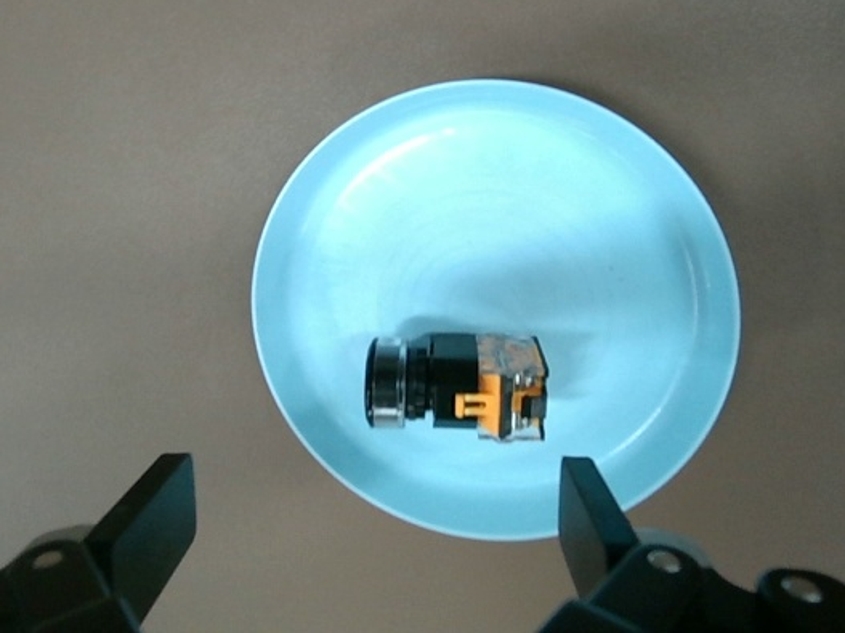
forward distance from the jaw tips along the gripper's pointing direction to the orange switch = 0.062 metres
